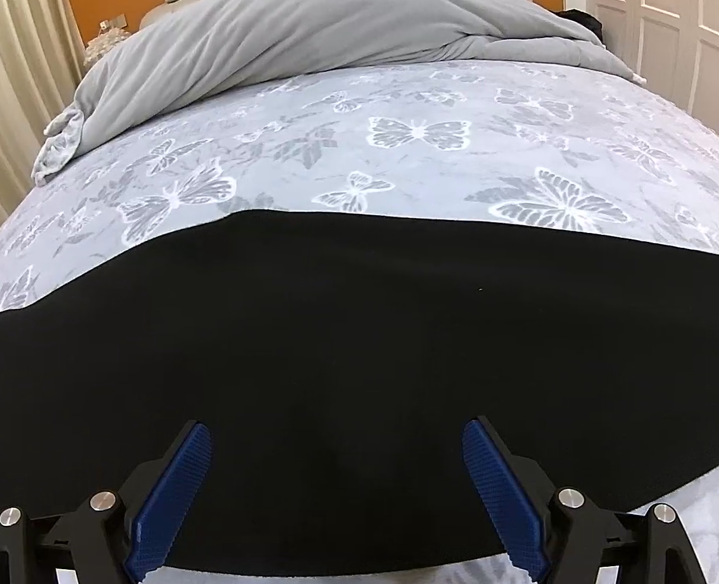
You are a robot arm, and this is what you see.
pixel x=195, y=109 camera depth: 691 millimeters.
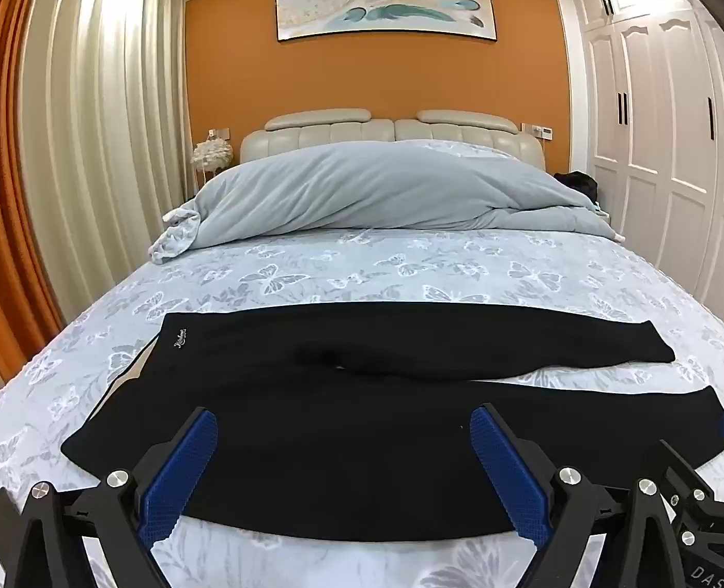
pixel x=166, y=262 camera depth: 835 millimeters.
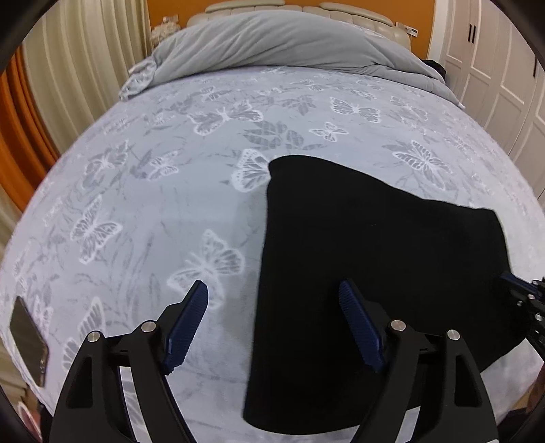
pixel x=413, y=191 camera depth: 247 millimeters.
